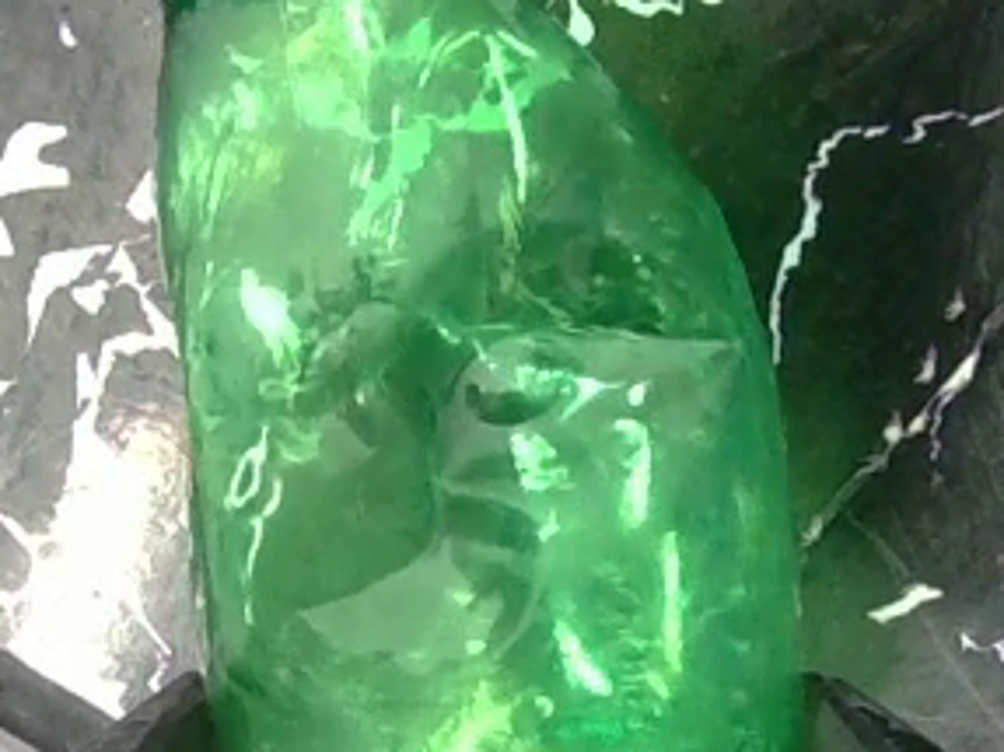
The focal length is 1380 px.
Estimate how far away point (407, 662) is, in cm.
12.4
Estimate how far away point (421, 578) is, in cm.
12.1
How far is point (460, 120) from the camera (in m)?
0.116
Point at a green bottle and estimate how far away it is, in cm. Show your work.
Position in the image: (470, 561)
Edge pixels: (189, 513), (778, 410)
Span in the image = √((778 − 189)² + (513 − 410)²) = 598 px
Actual span ≈ 5.7 cm
Distance = focal length × actual span ÷ span in the image = 1380 × 5.7 ÷ 598 = 13.2 cm
